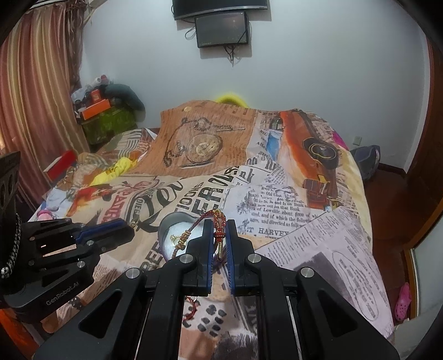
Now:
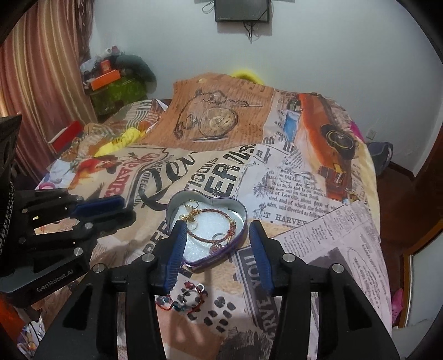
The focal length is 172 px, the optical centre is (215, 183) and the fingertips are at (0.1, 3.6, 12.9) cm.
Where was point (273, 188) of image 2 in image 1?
[255, 204]
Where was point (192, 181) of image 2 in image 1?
[181, 205]
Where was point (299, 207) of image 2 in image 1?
[280, 219]
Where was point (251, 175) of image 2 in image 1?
[234, 195]
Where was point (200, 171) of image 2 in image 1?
[188, 195]
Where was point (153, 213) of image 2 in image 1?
[147, 235]
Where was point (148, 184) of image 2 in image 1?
[141, 210]
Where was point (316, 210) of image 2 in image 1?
[298, 220]
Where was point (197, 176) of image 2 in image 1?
[185, 200]
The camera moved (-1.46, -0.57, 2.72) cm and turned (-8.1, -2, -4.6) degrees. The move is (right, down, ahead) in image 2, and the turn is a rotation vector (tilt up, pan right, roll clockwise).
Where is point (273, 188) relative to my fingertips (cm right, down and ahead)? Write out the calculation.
In image 1: (255, 204)
Lens distortion: too large to triangulate
Depth: about 26.0 cm
Right of the camera: about 9.2 cm
Down from the camera: about 0.8 cm
Offset = (right, down, depth) - fingertips = (9.2, 0.8, 26.0) - (0.1, 3.6, 12.9) = (9.1, -2.8, 13.1) cm
Is that point where the fingertips would close? no
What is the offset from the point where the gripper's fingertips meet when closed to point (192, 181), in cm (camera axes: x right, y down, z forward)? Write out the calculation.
In image 1: (181, 205)
Lens distortion: small
With the camera's turn undone = (181, 205) rotated by (8.1, 2, 4.6) degrees = (187, 178)
Disparity in x = 187 - 192 = -5 px, too small to triangulate
Depth: about 27.0 cm
Right of the camera = (x - centre x) * depth / focal length = (192 - 215) * 27.0 / 172 = -3.6 cm
Down from the camera = (y - centre y) * depth / focal length = (181 - 183) * 27.0 / 172 = -0.3 cm
Offset = (right, down, depth) - fingertips = (-3.6, -0.3, 27.0) - (0.1, 3.6, 12.9) = (-3.7, -3.9, 14.1) cm
Is that point where the fingertips would close? no
